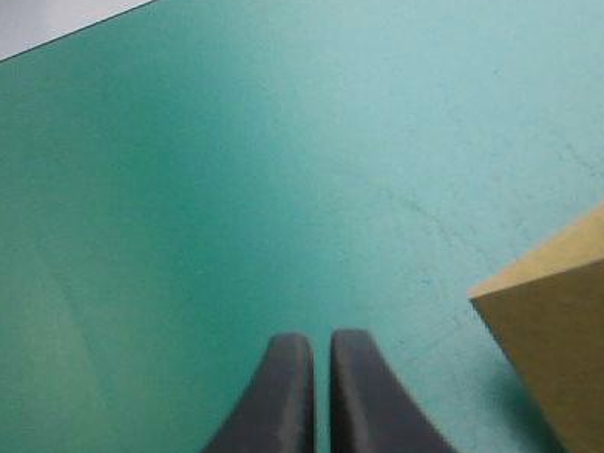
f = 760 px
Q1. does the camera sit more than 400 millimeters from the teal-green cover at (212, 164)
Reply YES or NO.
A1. YES.

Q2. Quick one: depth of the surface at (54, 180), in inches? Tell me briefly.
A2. Measured from the camera, the surface at (54, 180) is 21.5 inches away.

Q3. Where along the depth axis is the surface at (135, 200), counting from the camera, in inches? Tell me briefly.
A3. The surface at (135, 200) appears at a camera distance of 20.6 inches.

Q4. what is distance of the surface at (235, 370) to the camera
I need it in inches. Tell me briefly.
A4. Relative to the camera, the surface at (235, 370) sits at a depth of 17.8 inches.

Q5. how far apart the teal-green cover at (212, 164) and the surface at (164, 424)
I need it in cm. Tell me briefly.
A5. The teal-green cover at (212, 164) and the surface at (164, 424) are 17.3 centimeters apart.

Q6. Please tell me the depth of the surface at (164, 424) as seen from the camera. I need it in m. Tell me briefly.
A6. From the lens, the surface at (164, 424) is about 0.449 meters away.

